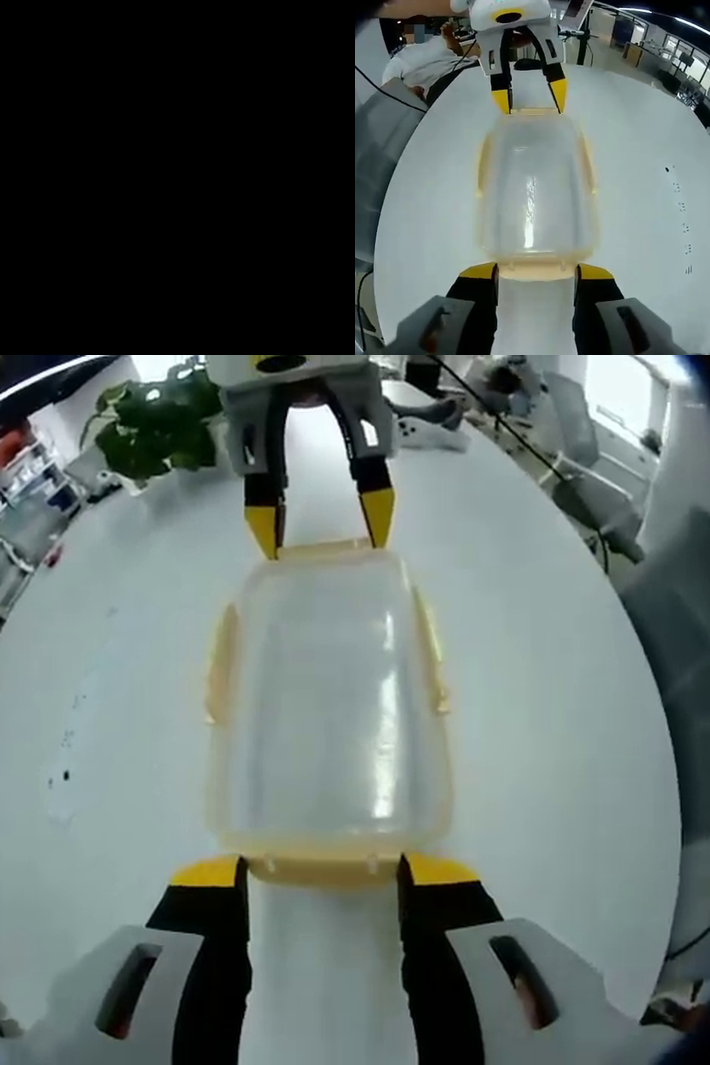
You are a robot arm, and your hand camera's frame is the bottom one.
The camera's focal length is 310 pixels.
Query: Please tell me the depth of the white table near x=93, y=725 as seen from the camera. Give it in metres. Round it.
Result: 0.23 m
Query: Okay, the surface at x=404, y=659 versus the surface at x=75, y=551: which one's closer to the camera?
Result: the surface at x=404, y=659
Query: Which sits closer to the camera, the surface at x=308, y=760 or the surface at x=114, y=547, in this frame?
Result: the surface at x=308, y=760
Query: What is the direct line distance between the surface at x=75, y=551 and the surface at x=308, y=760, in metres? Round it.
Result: 0.75 m
